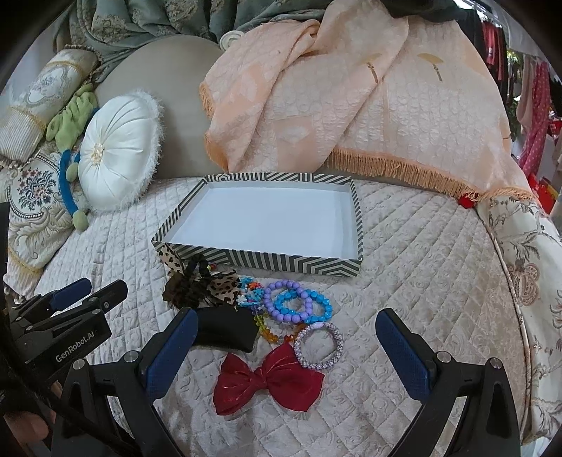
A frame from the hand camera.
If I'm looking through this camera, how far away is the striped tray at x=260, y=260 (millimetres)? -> Approximately 290 millimetres.
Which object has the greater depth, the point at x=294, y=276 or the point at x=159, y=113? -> The point at x=159, y=113.
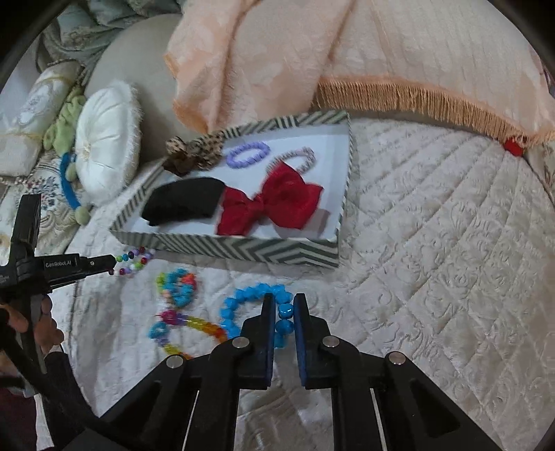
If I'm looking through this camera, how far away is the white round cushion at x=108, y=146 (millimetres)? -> Approximately 371 millimetres.
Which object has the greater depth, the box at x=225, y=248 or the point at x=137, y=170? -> The point at x=137, y=170.
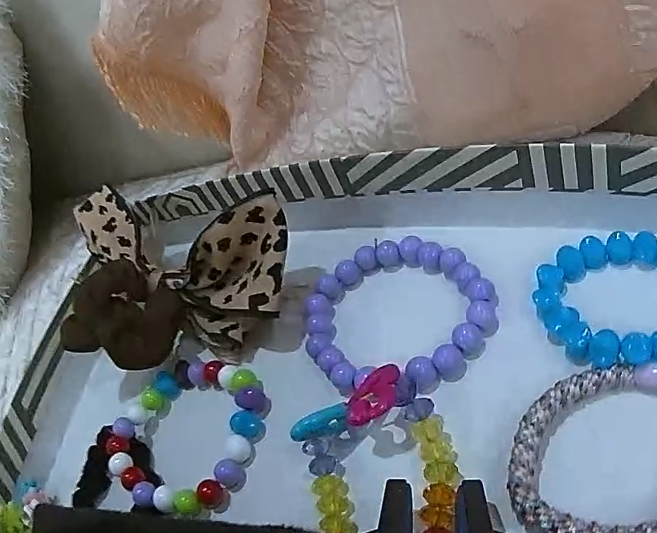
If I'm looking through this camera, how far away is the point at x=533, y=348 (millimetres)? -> Approximately 141 millimetres.
